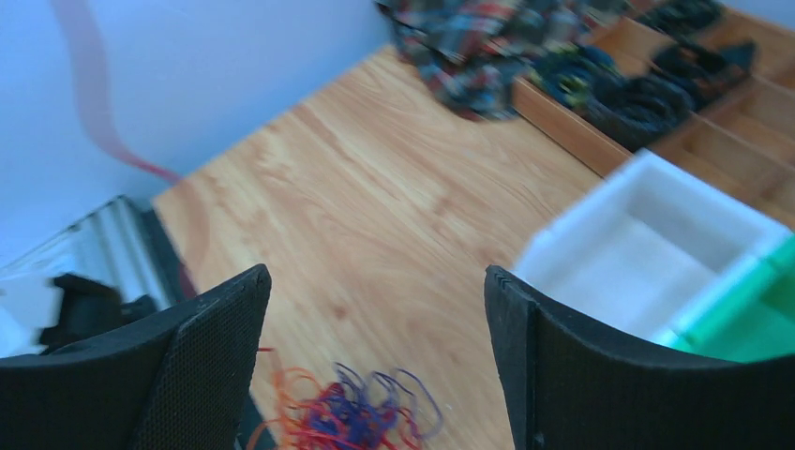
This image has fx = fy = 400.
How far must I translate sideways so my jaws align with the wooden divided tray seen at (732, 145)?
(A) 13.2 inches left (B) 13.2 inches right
(B) 13.2 inches right

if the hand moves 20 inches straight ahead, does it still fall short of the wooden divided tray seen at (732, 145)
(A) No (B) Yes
(A) No

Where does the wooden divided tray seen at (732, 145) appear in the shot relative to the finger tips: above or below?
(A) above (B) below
(A) above

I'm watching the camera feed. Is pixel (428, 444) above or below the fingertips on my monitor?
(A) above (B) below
(B) below

